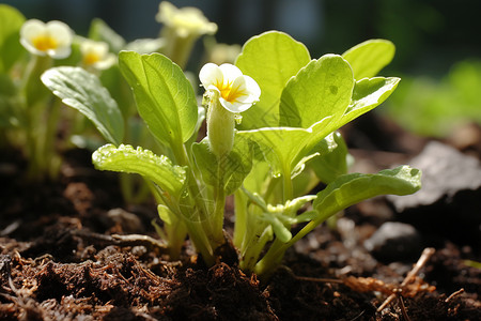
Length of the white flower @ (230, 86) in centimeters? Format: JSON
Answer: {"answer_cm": 2.5}
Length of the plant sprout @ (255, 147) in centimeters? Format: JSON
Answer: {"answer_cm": 13.2}
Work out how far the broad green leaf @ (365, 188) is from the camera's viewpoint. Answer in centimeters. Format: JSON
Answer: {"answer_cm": 30.5}
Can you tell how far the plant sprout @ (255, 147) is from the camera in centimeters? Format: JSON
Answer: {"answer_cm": 33.1}
